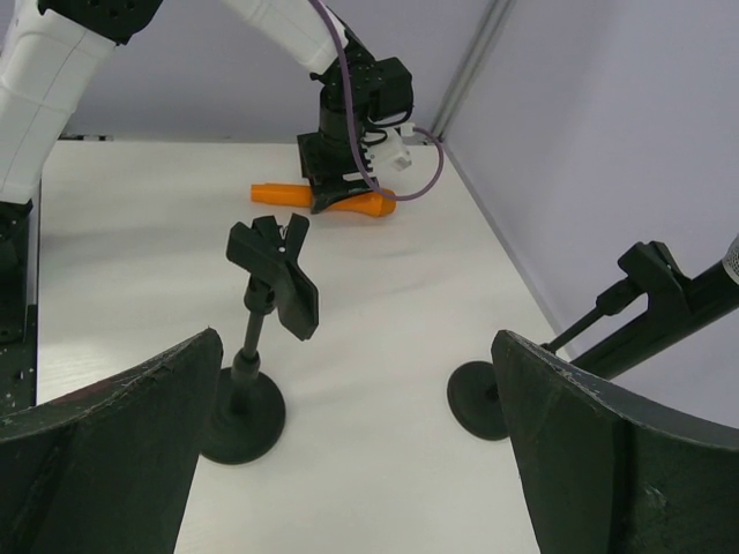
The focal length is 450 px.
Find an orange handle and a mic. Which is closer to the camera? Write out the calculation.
Orange handle: at (373, 204), depth ≈ 73.4 cm
Mic: at (709, 294), depth ≈ 34.1 cm
Depths: 34.1 < 73.4
Closer to the camera: mic
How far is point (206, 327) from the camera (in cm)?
55.9
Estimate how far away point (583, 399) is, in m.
0.090
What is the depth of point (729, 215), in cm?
53.4
